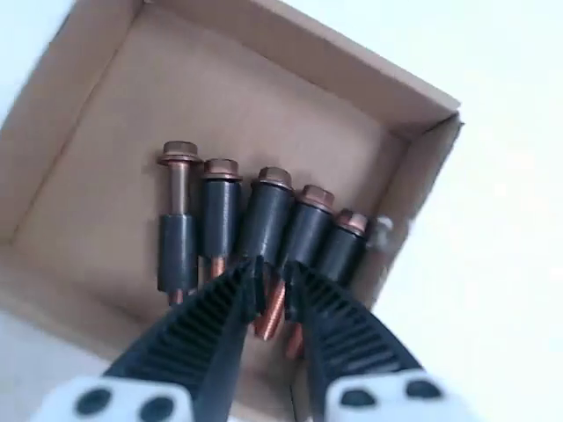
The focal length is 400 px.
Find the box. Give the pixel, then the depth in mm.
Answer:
[352,79], 179 mm

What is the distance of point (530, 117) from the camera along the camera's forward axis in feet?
0.721

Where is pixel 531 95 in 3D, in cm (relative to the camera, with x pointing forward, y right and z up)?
(22.1, 13.4, 6.4)

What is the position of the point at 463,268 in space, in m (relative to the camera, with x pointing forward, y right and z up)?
(0.209, 0.091, -0.030)

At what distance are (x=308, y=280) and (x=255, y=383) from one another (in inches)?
3.38

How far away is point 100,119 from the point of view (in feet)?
0.617

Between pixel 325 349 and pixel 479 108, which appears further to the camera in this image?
pixel 479 108

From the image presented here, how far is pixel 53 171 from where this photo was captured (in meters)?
0.185

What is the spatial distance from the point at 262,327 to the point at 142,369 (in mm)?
102

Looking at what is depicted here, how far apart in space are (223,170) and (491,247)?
146 millimetres

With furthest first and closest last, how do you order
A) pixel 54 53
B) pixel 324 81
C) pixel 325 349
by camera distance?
pixel 324 81, pixel 54 53, pixel 325 349

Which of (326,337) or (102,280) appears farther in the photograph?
(102,280)

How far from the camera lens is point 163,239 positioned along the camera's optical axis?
0.180 metres

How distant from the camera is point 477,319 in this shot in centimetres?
20.8

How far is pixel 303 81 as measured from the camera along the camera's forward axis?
0.656ft

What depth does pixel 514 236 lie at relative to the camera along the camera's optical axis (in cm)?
21.4

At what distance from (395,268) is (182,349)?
139 mm

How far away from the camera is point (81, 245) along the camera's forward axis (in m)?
0.185
